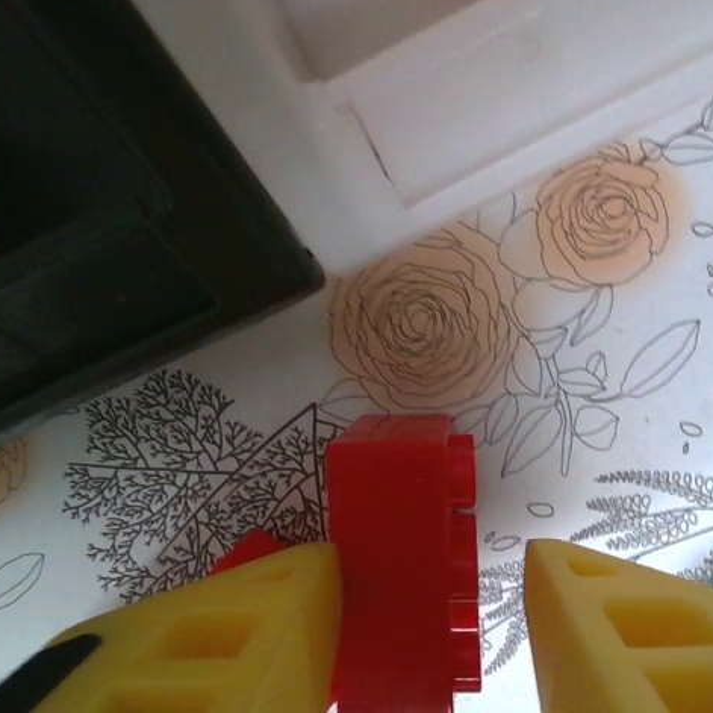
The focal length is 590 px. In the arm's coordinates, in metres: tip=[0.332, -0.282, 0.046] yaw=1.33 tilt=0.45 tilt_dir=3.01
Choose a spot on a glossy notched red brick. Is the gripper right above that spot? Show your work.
Glossy notched red brick: pixel (401, 471)
Where the gripper would land: (432, 566)
Offset right in the picture ≈ -0.004 m
Offset up in the picture ≈ 0.016 m
Picture right, in the arm's axes = (cos(yaw), sin(yaw)) = (cos(1.33), sin(1.33)) = (0.238, 0.971)
Picture up, in the arm's axes = (-sin(yaw), cos(yaw)) = (-0.971, 0.238)
Move = offset right × picture right + offset up × picture up = -0.004 × (0.238, 0.971) + 0.016 × (-0.971, 0.238) = (-0.016, 0.000) m
New position = tip + move = (0.332, -0.282) + (-0.016, 0.000) = (0.316, -0.282) m
Distance to move = √((-0.016)² + 0.000²) = 0.016 m
Lined up (within 0.02 m)? 0.016 < 0.02, so yes
